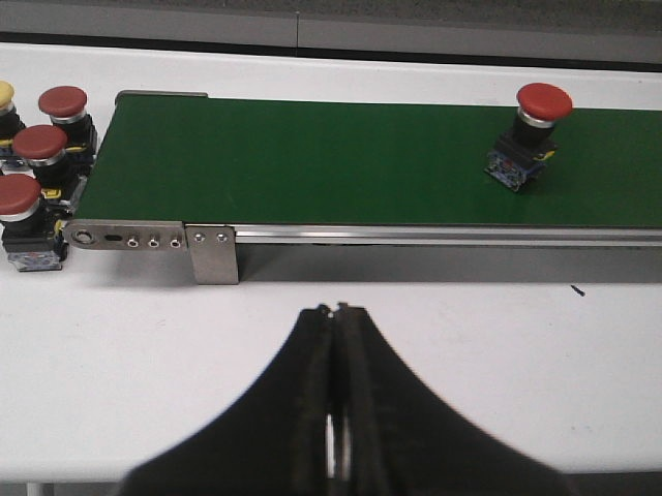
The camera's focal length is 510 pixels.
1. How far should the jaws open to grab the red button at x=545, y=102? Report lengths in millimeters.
37
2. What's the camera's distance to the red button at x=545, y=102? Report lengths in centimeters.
36
